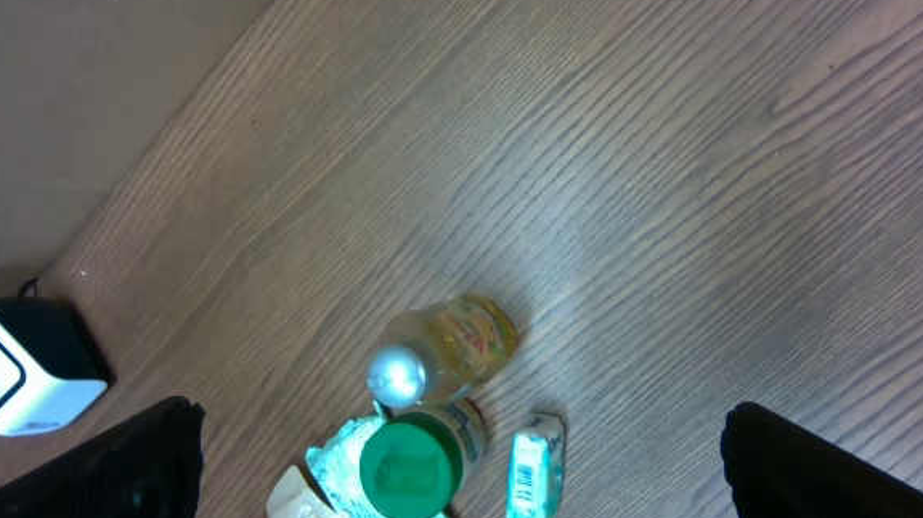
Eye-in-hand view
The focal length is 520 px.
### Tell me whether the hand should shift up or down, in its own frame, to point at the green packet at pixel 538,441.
For pointing at the green packet at pixel 538,441, the required vertical shift in the tool frame is down.

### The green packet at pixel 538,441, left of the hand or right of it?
Horizontally, the green packet at pixel 538,441 is offset from the gripper to the right.

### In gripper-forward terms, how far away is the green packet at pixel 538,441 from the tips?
The approach-axis offset between the TCP and the green packet at pixel 538,441 is 18.5 cm.

